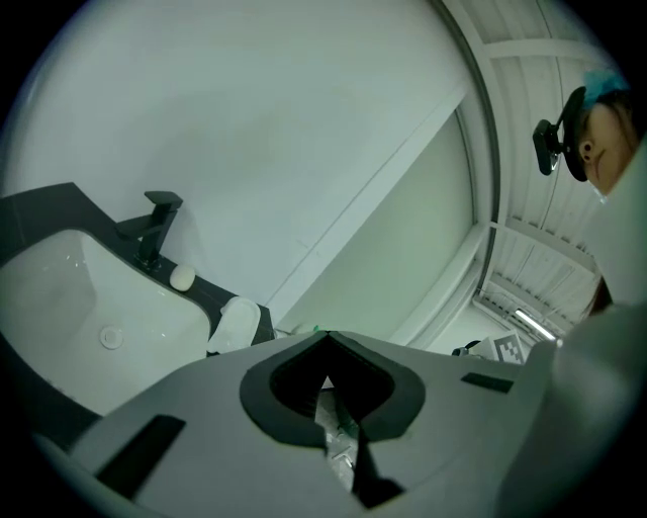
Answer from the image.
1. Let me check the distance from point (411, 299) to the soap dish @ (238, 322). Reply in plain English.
The 3D distance between point (411, 299) and the soap dish @ (238, 322) comes to 63.9 inches.
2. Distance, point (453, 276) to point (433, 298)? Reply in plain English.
The segment joining point (453, 276) and point (433, 298) has a length of 14.3 inches.
